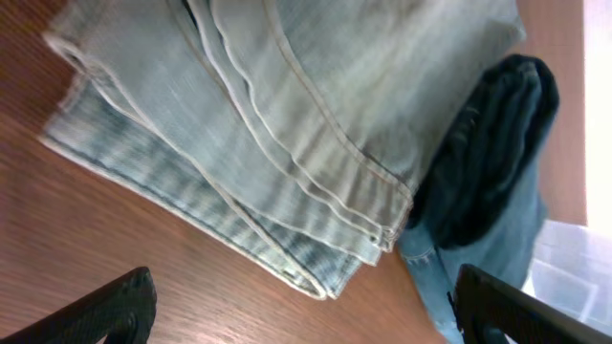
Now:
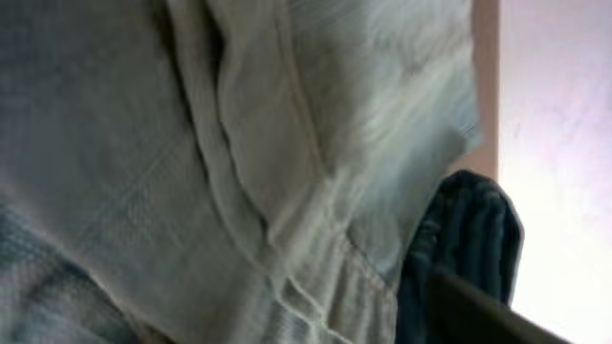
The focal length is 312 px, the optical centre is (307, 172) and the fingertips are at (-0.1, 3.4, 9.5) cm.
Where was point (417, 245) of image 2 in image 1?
[457, 127]
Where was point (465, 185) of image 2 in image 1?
[509, 69]
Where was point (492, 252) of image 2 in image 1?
[521, 127]
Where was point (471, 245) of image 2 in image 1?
[503, 123]
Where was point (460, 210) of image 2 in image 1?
[498, 94]
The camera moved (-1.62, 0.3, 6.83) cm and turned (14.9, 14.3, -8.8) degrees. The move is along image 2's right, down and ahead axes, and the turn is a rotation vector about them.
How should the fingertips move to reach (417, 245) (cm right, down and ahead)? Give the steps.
In image 1: (457, 127)
Lens distortion: small
Without the rotation = (457, 127) rotated by (-14.9, -14.3, 8.8) degrees = (369, 225)
Disparity in x = 369 − 417 = -48 px
Pixels from centre = 369 − 307 = 62 px
Depth = (focal length × move right − pixels from centre × move ahead) ÷ disparity = (312 × (-1.62) − 62 × 6.83) ÷ (-48) = (-505.44 − 423.46) ÷ (-48) = -928.9 ÷ (-48) = 19.4 cm
Right of the camera = (x − centre x) × depth ÷ focal length = (417 − 307) × 19.4 ÷ 312 = 6.8 cm
Down from the camera = (y − centre y) × depth ÷ focal length = (245 − 172) × 19.4 ÷ 312 = 4.5 cm
From the fingertips = (right, down, depth) − fingertips = (6.8, 4.5, 19.4) − (-0.1, 3.4, 9.5) = (6.9, 1.1, 9.9) cm
Is that point where the fingertips would close? no
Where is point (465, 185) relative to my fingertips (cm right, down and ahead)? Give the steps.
In image 1: (509, 69)
Lens distortion: small
Without the rotation = (509, 69) rotated by (-14.9, -14.3, 8.8) degrees = (413, 182)
Disparity in x = 413 − 465 = -52 px
Pixels from centre = 413 − 307 = 106 px
Depth = (focal length × move right − pixels from centre × move ahead) ÷ disparity = (312 × (-1.62) − 106 × 6.83) ÷ (-52) = (-505.44 − 723.98) ÷ (-52) = -1229.42 ÷ (-52) = 23.6 cm
Right of the camera = (x − centre x) × depth ÷ focal length = (465 − 307) × 23.6 ÷ 312 = 12.0 cm
Down from the camera = (y − centre y) × depth ÷ focal length = (185 − 172) × 23.6 ÷ 312 = 1.0 cm
From the fingertips = (right, down, depth) − fingertips = (12.0, 1.0, 23.6) − (-0.1, 3.4, 9.5) = (12.1, -2.4, 14.1) cm
Is that point where the fingertips would close? no
